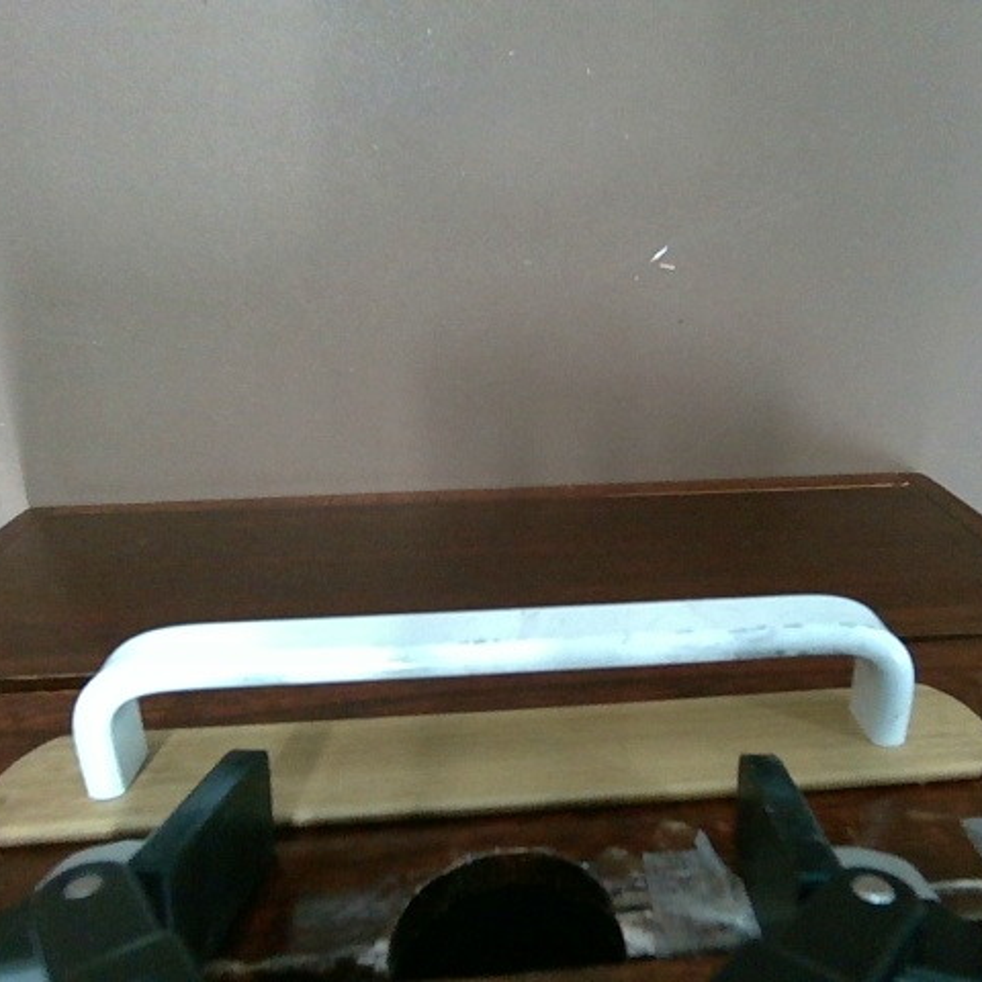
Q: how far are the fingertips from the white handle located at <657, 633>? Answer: 5.0cm
